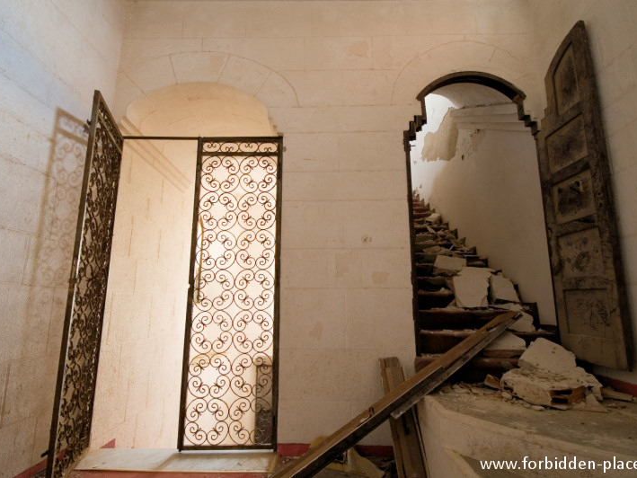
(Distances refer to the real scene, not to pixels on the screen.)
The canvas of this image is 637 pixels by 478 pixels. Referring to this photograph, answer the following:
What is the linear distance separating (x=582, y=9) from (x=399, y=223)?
6.80 feet

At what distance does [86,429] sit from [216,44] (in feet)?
11.4

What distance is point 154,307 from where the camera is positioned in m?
4.08

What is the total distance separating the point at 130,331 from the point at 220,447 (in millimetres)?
1566

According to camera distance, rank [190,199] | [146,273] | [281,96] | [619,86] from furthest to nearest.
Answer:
[190,199] → [146,273] → [281,96] → [619,86]

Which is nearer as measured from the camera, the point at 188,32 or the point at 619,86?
the point at 619,86

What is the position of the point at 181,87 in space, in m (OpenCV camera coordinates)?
(-1.29, -1.42, 3.32)

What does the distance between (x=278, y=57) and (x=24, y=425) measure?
3394mm

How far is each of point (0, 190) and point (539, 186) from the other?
425 cm

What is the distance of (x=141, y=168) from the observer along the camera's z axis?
12.1 feet

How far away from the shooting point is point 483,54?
130 inches

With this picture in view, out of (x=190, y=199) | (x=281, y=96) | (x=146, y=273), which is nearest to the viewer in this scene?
(x=281, y=96)

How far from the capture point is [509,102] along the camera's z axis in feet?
12.7

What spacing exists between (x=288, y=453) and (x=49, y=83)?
10.3 ft

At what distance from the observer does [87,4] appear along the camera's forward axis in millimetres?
2894

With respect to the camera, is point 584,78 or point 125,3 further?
point 125,3

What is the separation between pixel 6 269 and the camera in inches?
82.9

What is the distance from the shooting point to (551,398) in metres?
2.09

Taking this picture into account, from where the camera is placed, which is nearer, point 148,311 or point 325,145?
point 325,145

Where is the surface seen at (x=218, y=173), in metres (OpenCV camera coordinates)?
(-1.68, -1.10, 5.95)

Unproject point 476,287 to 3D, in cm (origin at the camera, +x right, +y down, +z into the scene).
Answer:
(162, 49, 362)

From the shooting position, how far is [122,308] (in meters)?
3.42

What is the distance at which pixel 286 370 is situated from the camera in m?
2.74
